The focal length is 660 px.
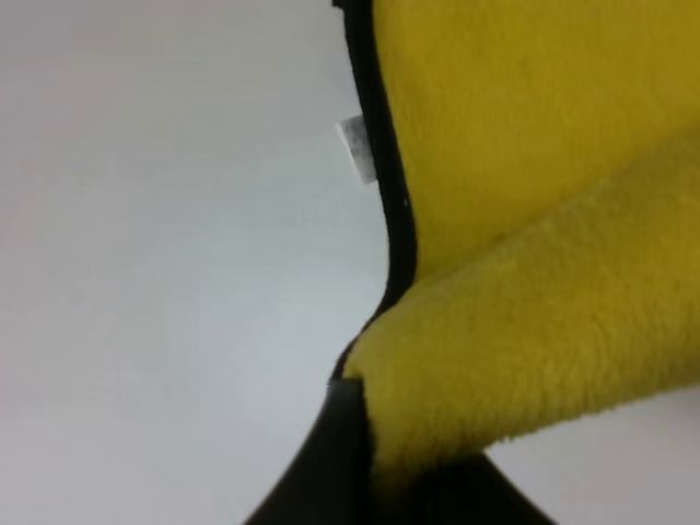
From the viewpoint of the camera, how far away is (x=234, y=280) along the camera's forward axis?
0.250 meters

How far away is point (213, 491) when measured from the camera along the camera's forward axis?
248 mm

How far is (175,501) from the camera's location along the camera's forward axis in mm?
255

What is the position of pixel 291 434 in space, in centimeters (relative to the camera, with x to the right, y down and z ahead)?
(-2.0, 6.2, 23.5)

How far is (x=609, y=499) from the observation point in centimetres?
19.0

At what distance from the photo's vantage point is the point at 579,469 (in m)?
0.194

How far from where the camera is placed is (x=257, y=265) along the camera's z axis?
9.68 inches

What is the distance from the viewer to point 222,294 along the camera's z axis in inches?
9.91

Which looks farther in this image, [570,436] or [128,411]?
[128,411]

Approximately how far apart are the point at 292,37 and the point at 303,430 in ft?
0.464

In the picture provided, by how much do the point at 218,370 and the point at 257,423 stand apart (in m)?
0.026

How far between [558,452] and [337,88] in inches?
5.50

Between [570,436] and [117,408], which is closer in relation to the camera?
[570,436]

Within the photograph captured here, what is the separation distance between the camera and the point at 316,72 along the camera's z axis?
0.786 ft

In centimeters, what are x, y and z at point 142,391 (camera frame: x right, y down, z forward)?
(-8.2, 5.2, 26.5)

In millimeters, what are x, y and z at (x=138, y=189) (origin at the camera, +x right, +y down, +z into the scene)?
(-86, -29, 273)

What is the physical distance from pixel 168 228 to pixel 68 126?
0.240 ft

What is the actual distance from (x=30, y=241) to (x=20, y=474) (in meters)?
0.102

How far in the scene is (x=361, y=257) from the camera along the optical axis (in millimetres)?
228

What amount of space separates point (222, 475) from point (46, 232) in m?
0.134

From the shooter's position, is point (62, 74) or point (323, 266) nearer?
point (323, 266)
